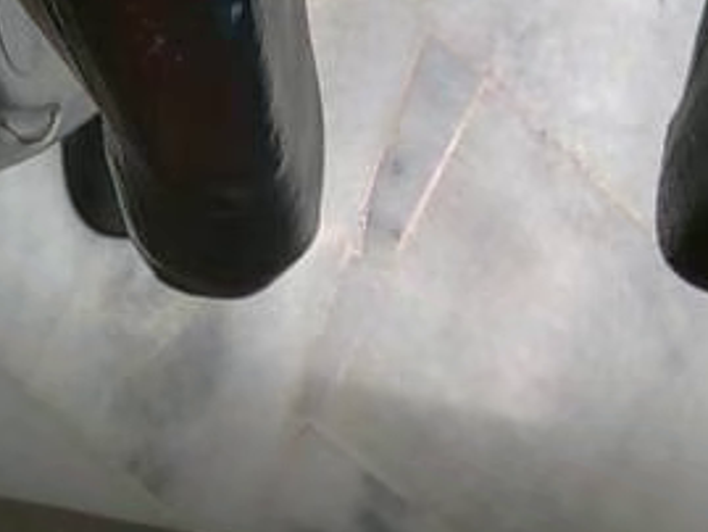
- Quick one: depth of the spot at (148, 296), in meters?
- 0.631 meters.
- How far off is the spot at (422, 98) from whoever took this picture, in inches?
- 25.1 inches.
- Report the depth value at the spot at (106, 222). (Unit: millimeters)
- That's 618 millimeters.
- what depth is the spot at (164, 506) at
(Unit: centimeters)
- It's about 64.0 centimeters away.
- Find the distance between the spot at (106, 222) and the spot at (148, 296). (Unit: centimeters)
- Just about 5.1 centimeters.
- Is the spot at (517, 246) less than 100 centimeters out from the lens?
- Yep
